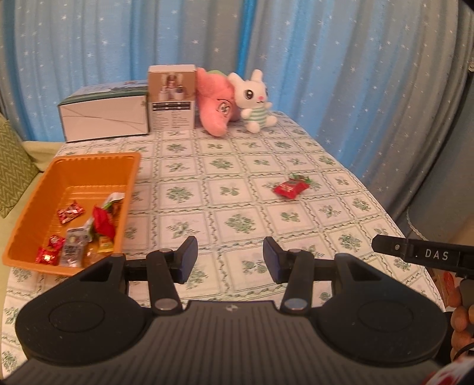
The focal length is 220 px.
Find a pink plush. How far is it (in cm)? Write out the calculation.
Pixel: (214, 95)
Endpoints: (197, 104), (234, 97)
Size in the image = sqrt((234 - 197)**2 + (104 - 97)**2) = 38 px
Actual size ~ 11.1 cm
Depth = focal length * actual size / size in the image = 220 * 11.1 / 38 = 64.3 cm
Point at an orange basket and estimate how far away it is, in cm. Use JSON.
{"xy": [88, 179], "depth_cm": 39.9}
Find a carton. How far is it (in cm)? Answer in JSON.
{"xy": [171, 84], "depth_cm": 53.9}
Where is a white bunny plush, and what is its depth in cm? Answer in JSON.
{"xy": [251, 92], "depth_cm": 59.5}
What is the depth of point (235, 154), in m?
0.56
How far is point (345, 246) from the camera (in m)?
0.37
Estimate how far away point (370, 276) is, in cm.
7.0
